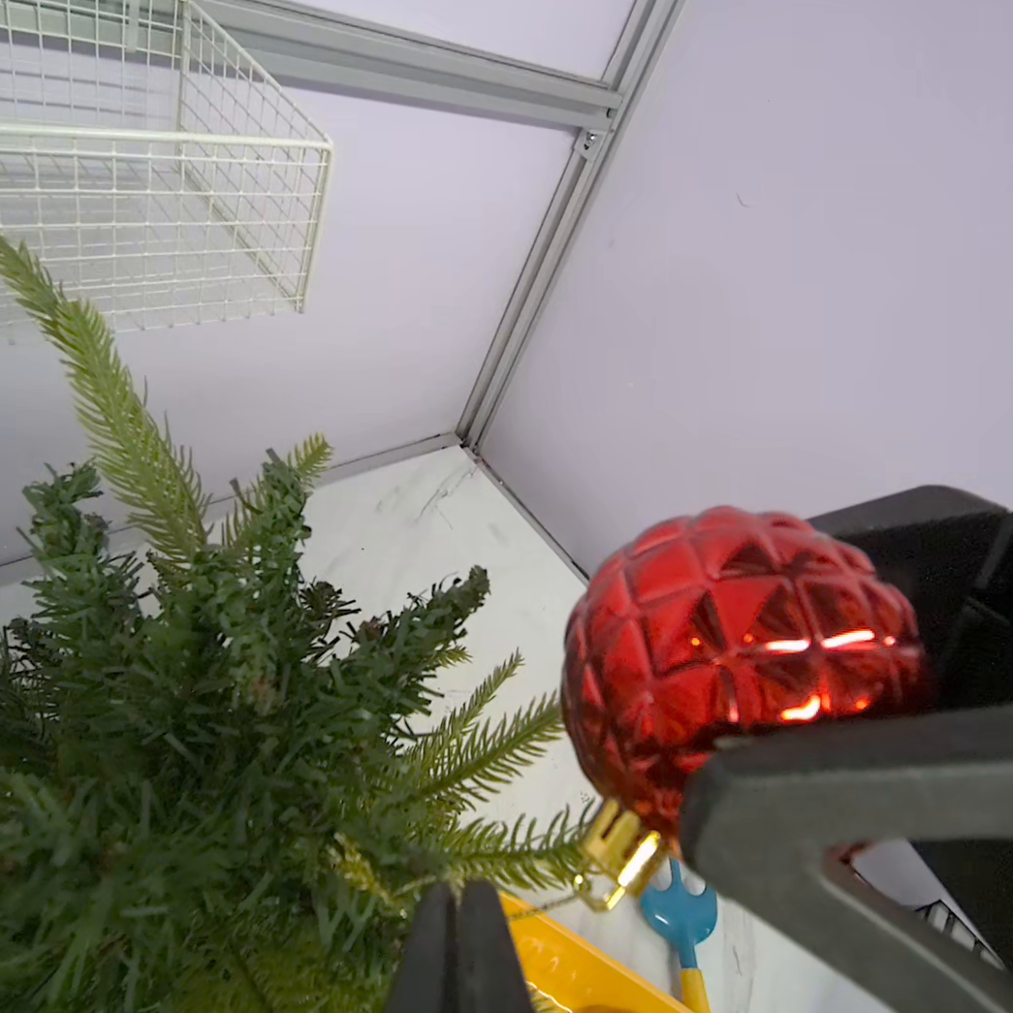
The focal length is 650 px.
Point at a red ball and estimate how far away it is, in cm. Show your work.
Pixel: (737, 627)
Opposite edges: (569, 732), (874, 572)
Size in the image = √((874 - 569)² + (732 - 572)²) = 344 px
Actual size ≈ 5.1 cm
Distance = focal length · actual size / size in the image = 650 · 5.1 / 344 = 9.6 cm
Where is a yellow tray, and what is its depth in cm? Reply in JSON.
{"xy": [601, 996], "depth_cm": 47.5}
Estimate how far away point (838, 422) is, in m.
0.602
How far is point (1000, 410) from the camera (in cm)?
52.0
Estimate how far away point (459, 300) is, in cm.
72.0
